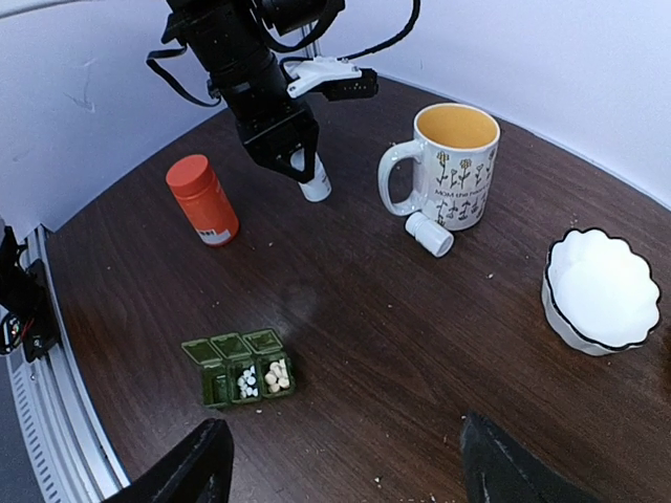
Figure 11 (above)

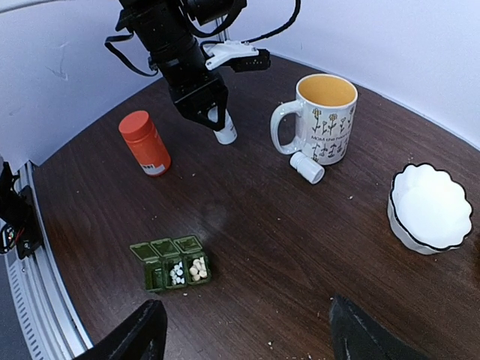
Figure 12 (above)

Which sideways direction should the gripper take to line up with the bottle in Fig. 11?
left
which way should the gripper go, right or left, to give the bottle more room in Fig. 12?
right
